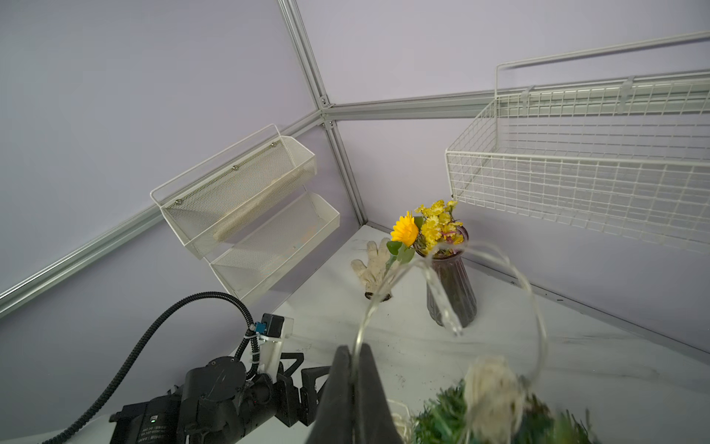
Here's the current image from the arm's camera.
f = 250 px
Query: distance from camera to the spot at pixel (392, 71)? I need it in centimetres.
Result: 52.3
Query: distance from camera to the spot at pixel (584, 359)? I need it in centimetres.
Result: 43.3
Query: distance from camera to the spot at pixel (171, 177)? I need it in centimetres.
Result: 55.2
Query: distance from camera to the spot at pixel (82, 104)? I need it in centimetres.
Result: 44.3
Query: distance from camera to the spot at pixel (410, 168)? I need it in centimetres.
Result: 64.7
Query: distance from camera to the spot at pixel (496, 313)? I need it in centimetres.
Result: 53.9
